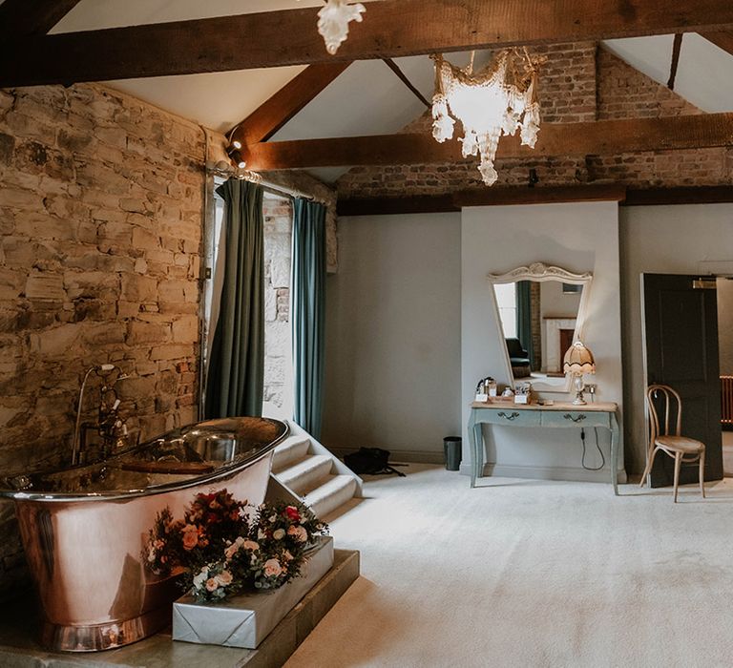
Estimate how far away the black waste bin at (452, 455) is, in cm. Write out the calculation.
Endpoints: (452, 436), (452, 471)
True size: about 36.7 cm
Size in the image = 471 - 436 = 35 px
Focal length: about 640 px
Depth = focal length * true size / size in the image = 640 * 36.7 / 35 = 671.1 cm
